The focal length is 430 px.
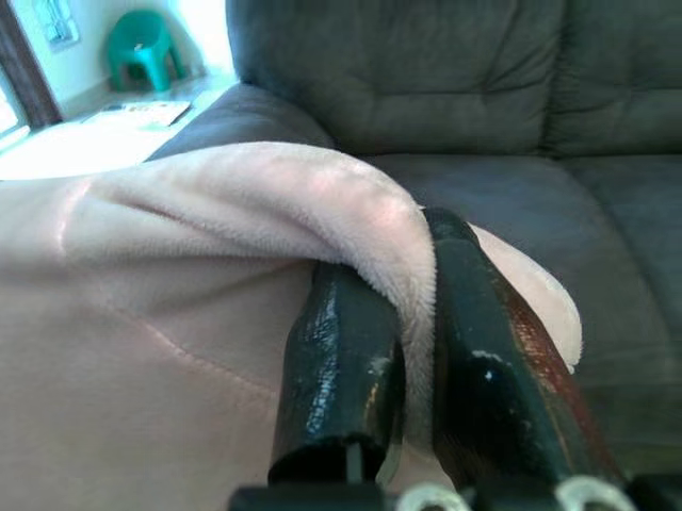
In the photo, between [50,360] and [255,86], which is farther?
[255,86]

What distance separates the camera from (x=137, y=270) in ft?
0.30

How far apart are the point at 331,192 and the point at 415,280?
0.064 ft

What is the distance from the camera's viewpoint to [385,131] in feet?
2.93

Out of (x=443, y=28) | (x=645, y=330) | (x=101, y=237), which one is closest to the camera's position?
(x=101, y=237)

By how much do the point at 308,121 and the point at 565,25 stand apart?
55.0 cm

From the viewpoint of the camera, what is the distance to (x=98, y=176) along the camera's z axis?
0.10 meters

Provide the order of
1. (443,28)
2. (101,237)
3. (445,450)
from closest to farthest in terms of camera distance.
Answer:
(445,450)
(101,237)
(443,28)

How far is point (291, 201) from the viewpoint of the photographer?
7.1 centimetres

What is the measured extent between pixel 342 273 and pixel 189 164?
0.04 metres

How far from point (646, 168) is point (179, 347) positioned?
0.99 m

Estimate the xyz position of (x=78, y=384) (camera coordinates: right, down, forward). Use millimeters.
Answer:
(-65, 35, 106)

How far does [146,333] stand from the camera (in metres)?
0.10

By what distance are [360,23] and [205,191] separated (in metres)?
0.88

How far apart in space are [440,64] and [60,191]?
87.3 cm

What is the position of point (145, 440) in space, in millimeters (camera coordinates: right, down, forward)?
(-48, 48, 104)

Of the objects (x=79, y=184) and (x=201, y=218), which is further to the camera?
(x=79, y=184)

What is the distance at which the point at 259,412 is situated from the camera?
0.302 feet

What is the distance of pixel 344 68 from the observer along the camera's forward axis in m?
0.86

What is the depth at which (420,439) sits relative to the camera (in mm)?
66

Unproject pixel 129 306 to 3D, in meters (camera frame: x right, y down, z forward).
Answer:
(-0.048, 0.014, 0.097)

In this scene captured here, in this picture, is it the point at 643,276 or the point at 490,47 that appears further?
the point at 490,47

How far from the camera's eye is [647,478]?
54mm
